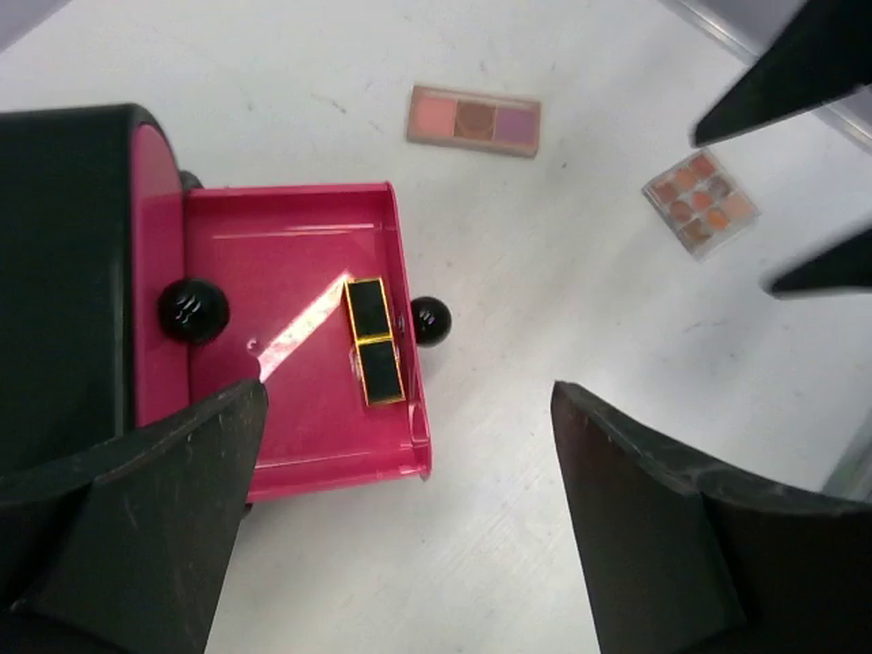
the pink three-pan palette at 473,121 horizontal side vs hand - Right.
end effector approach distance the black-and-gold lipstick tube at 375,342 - 105 mm.
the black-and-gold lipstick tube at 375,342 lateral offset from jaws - 24 mm to the left.
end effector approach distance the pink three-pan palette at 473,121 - 317 mm.
